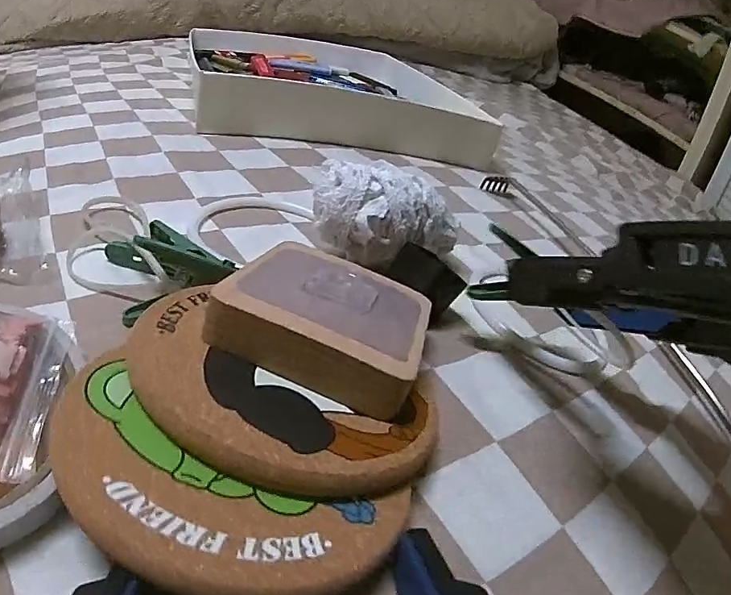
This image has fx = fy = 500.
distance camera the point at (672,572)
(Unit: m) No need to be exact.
0.13 meters
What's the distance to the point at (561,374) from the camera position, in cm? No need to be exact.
21 centimeters
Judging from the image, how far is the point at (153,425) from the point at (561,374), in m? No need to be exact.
0.18 meters
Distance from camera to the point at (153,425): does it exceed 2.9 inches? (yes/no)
Yes
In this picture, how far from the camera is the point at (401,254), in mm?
209 millimeters
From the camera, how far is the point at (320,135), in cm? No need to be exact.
39 centimeters
